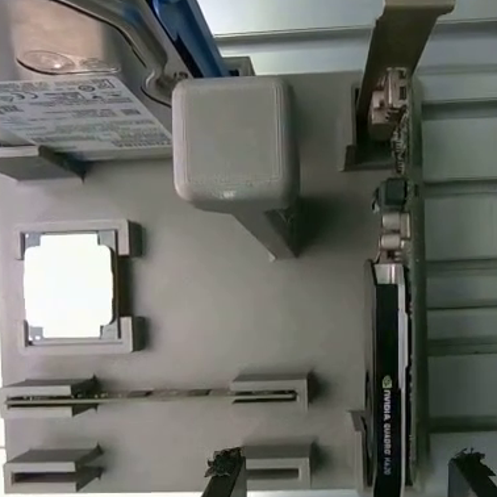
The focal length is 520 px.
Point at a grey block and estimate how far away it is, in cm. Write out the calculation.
Location: (40, 470)
Opposite edges: (52, 449), (54, 492)
Size in pixels = √((54 − 52)² + (492 − 449)²) = 43 px
Real size ≈ 2.1 cm
Depth = focal length × real size / size in pixels = 520 × 2.1 / 43 = 25.4 cm
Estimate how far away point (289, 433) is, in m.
0.259
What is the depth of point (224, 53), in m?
0.264
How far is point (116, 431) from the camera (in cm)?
26.2
